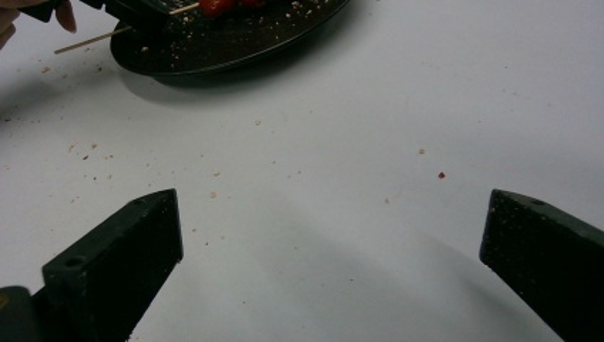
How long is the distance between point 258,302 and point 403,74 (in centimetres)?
14.4

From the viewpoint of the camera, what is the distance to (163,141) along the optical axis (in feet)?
0.625

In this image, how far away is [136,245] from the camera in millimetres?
68

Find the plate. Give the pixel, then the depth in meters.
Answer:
[214, 49], 0.223 meters

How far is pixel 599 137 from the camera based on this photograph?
0.128 meters

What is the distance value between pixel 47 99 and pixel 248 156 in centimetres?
21.6

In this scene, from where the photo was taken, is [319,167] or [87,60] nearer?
[319,167]

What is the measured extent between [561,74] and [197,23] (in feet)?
0.841

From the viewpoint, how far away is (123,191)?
0.563ft

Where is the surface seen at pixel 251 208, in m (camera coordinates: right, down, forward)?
(-0.023, 0.018, 0.145)

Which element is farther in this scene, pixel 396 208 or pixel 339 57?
pixel 339 57

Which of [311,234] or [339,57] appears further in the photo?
[339,57]

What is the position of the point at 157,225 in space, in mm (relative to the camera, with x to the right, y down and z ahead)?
(-36, 14, 77)

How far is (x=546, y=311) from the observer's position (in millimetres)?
71

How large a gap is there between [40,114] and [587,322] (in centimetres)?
33.4

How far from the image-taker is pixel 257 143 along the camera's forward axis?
0.563ft

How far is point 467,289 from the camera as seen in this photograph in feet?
0.344

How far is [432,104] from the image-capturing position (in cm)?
16.0
